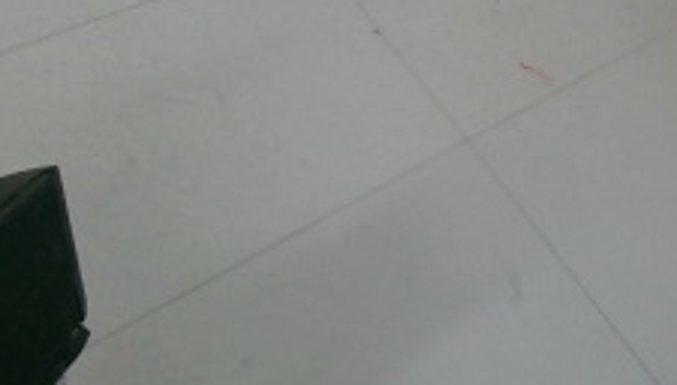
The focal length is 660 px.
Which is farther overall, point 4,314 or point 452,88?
point 452,88

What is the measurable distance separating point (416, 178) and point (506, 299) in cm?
4.6

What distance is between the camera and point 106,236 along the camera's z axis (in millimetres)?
178

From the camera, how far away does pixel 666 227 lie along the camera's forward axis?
20.9 centimetres

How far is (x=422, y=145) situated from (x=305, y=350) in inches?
3.00

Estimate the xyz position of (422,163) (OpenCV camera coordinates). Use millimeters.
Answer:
(27, -9, 205)

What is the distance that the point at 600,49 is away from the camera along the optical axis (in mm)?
241

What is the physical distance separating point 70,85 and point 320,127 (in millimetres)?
74

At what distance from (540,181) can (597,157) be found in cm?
2.5

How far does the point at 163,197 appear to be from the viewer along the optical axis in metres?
0.19

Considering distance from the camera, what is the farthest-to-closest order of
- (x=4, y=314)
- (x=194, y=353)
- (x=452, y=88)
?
(x=452, y=88) > (x=194, y=353) > (x=4, y=314)

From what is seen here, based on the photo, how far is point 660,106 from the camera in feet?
0.76

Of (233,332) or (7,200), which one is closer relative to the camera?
(7,200)

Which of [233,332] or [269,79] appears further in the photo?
[269,79]

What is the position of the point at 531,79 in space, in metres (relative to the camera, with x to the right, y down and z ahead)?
(0.067, -0.039, 0.229)

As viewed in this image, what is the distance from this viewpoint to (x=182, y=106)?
201mm

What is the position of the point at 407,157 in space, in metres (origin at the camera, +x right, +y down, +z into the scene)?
(0.022, -0.011, 0.206)

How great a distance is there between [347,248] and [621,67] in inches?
5.05

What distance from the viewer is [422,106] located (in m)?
0.22

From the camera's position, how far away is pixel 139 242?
0.588 feet

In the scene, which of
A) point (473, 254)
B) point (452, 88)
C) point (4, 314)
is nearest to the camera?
point (4, 314)

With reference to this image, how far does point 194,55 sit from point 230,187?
48 mm

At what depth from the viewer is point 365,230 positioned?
192mm
